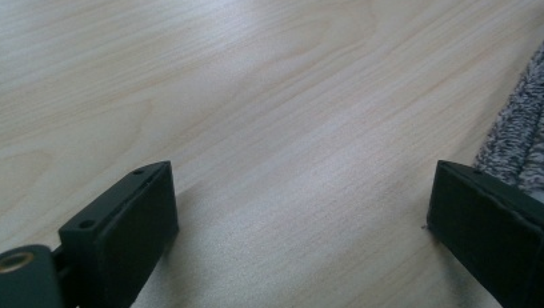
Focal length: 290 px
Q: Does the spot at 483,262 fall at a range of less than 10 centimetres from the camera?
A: yes
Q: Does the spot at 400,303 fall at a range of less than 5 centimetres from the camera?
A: no
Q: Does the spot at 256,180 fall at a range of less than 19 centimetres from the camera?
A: yes
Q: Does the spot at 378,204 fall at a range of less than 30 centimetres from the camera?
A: yes
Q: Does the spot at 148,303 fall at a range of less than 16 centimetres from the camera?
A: yes
